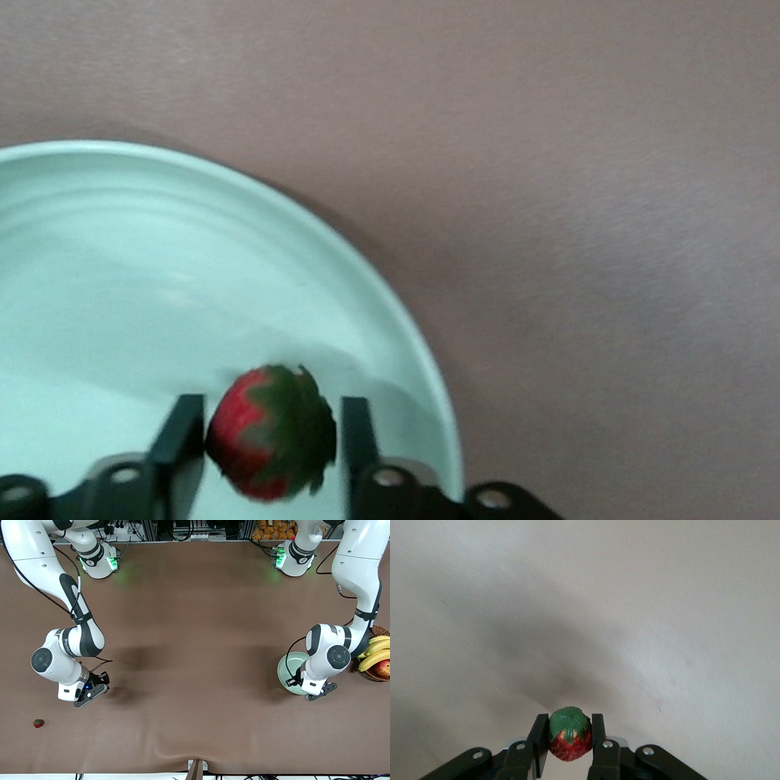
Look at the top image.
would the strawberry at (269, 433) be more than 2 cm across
yep
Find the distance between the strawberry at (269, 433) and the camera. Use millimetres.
136 mm
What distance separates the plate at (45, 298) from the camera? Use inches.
7.0 in
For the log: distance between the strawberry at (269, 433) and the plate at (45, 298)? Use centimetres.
8.5 cm
